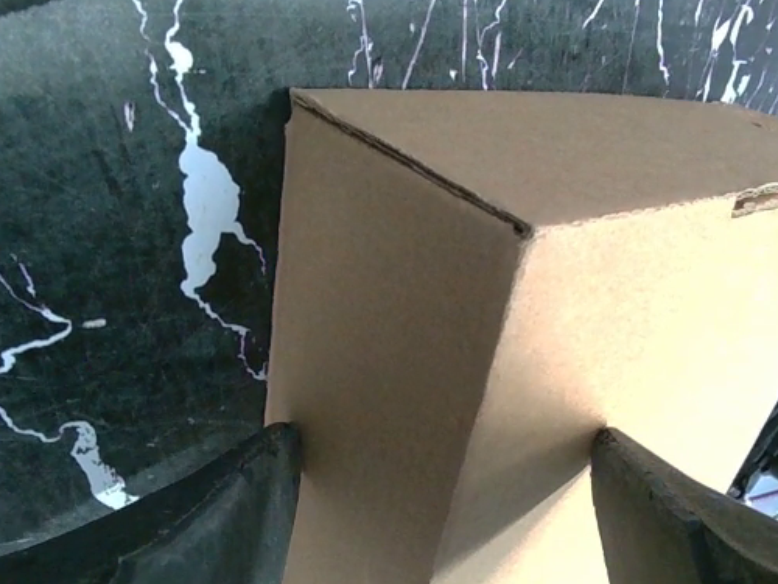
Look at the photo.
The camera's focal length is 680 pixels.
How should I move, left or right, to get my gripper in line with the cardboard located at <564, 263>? right
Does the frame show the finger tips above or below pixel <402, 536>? above
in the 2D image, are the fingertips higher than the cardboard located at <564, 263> no
